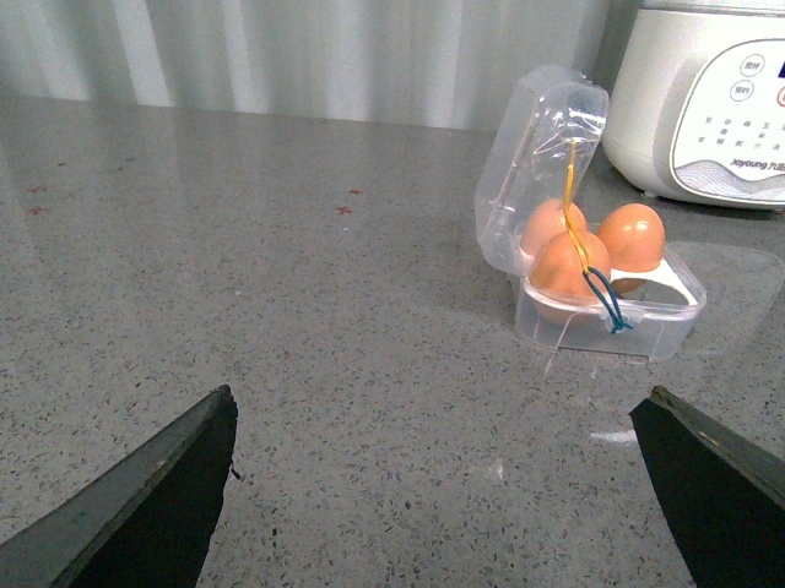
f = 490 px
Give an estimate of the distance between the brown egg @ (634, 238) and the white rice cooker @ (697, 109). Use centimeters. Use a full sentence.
The brown egg @ (634, 238) and the white rice cooker @ (697, 109) sit about 21.8 cm from each other.

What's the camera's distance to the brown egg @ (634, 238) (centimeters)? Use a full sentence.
From the viewpoint of this photo, the brown egg @ (634, 238) is 29.2 cm away.

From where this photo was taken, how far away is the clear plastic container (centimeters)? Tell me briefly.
The depth of the clear plastic container is 21.8 cm.

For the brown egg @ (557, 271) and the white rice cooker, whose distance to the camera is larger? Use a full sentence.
Comparing how far the brown egg @ (557, 271) and the white rice cooker are from the camera, the farther is the white rice cooker.

